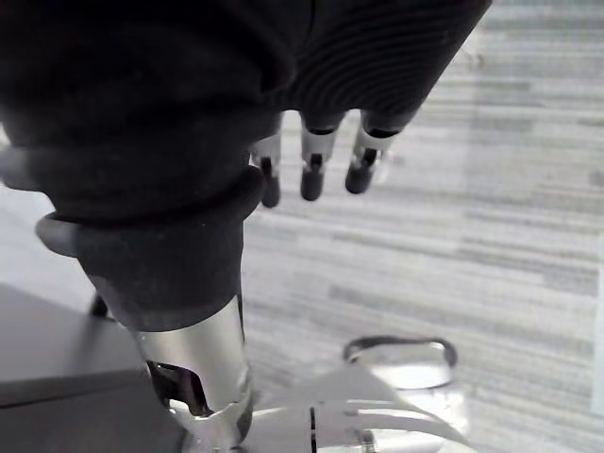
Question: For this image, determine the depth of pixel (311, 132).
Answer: 11.3 centimetres

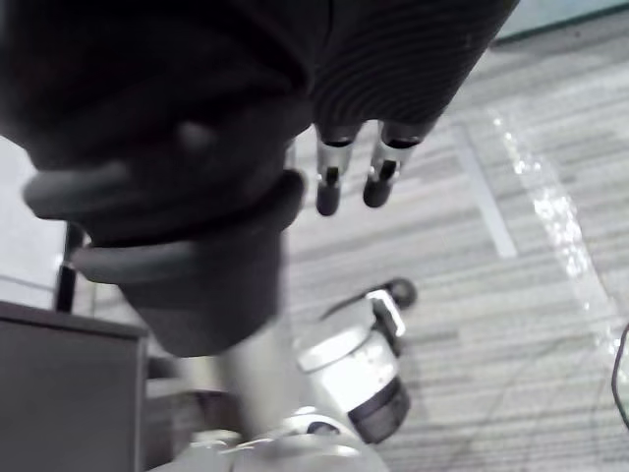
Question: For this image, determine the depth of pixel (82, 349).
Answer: 29.5 centimetres

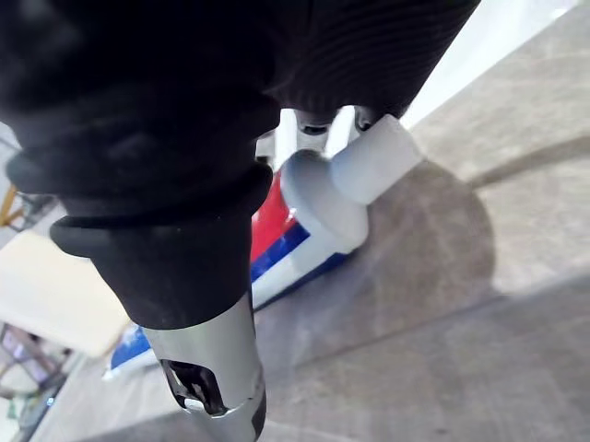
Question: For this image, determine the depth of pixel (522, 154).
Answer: 9.4 centimetres

